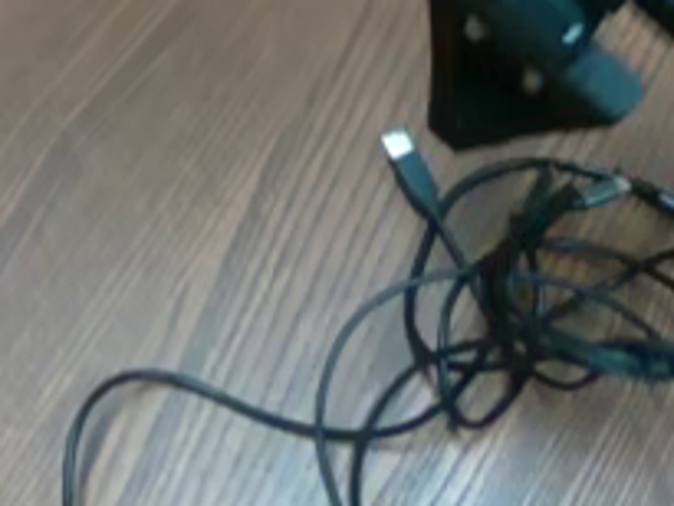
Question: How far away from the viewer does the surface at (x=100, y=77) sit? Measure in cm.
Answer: 59.1 centimeters.

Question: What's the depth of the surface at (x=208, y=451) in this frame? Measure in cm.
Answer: 49.6 centimeters.

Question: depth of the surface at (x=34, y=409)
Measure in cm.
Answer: 51.3 centimeters.

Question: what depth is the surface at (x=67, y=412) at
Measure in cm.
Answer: 51.0 centimeters.

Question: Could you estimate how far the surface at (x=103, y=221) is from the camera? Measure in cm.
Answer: 55.2 centimeters.

